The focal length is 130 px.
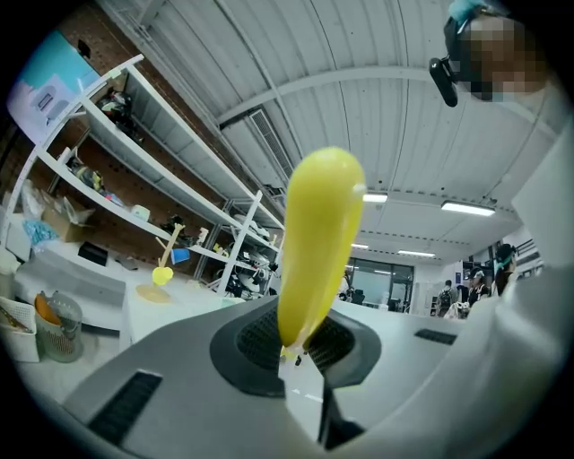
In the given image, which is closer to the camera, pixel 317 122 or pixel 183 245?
pixel 183 245

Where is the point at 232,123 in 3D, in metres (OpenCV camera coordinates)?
(-0.807, -1.476, 1.551)

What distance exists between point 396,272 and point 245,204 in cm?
625.3

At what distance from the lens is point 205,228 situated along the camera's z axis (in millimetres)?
1821

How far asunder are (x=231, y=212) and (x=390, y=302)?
6.245 meters

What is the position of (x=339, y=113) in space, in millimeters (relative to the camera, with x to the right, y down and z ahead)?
(620, -1427, 1337)

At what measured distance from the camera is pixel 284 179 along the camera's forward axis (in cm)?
246.3

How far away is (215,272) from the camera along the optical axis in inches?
66.22

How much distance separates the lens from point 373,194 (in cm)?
191.8

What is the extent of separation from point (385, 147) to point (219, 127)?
2436 mm

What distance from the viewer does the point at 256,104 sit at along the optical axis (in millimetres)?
1300

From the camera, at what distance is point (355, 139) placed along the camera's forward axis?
159.3 centimetres

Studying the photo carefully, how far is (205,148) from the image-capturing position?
3.497 ft

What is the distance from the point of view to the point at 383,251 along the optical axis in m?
4.901

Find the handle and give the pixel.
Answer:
[318,243]

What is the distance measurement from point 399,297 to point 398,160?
17.435 feet

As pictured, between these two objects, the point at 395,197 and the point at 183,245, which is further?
the point at 395,197

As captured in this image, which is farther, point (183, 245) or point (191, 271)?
point (191, 271)
